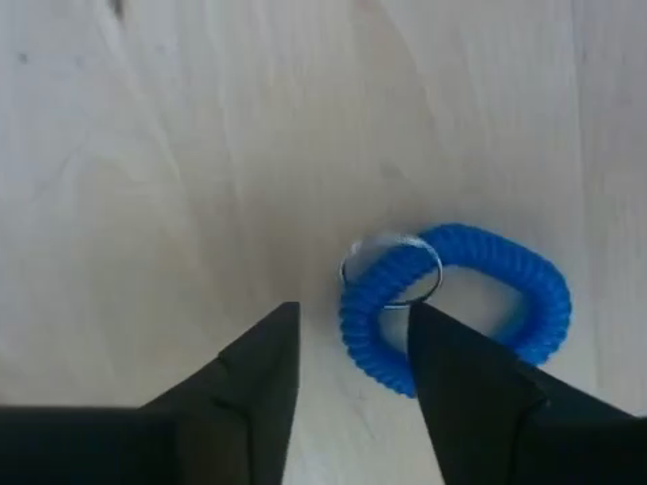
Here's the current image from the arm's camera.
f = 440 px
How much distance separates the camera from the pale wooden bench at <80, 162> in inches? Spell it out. four inches
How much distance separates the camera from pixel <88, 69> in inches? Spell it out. four inches
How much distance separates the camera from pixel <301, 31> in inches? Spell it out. four inches
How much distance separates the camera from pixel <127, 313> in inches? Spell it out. four inches
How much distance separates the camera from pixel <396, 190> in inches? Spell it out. four inches
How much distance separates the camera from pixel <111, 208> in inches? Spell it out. four inches
